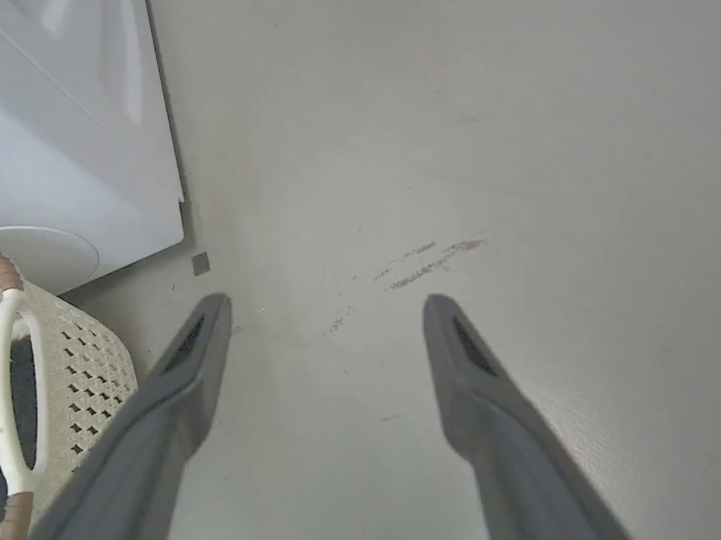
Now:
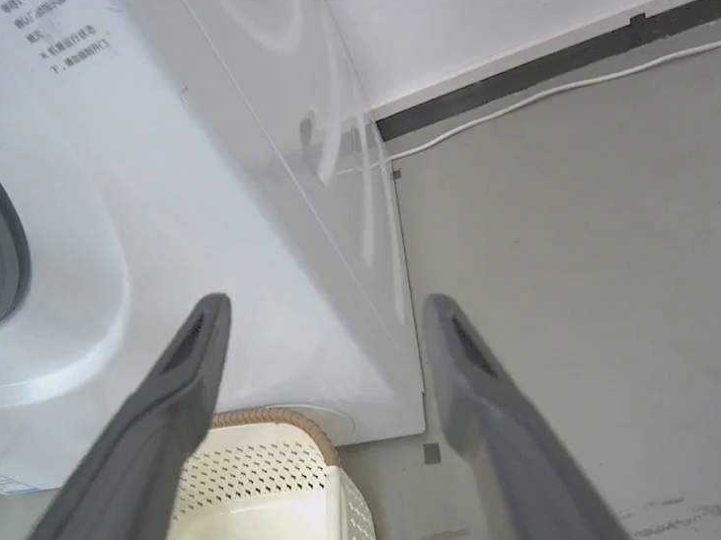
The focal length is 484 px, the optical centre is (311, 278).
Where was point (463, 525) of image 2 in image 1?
[237, 324]
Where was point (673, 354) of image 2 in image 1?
[425, 108]
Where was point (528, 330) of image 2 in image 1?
[290, 114]
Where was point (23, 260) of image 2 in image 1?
out of view
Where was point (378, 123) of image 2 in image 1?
out of view
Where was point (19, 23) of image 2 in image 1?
out of view
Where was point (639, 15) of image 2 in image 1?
out of view
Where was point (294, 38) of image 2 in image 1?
out of view
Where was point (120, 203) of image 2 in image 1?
out of view
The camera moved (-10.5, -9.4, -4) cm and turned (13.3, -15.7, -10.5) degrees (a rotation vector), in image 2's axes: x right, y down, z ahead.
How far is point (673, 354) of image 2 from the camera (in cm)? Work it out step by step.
Match in image 1: (425, 108)
Lens distortion: too large to triangulate
Depth ≈ 44.0 cm
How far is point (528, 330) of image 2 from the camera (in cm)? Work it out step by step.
Match in image 1: (290, 114)
Lens distortion: small
Corrected for the turn = (290, 114) rotated by (-13.3, 15.7, 10.5) degrees = (442, 240)
Parallax in y = 240 − 330 = -90 px
Pixels from centre = 240 − 278 = -38 px
Depth = (focal length × move down − pixels from centre × move ahead) / parallax = (484 × (-9.4) − (-38) × (-4)) / (-90) = (-4549.6 − 152) / (-90) = -4701.6 / (-90) = 52.2 cm
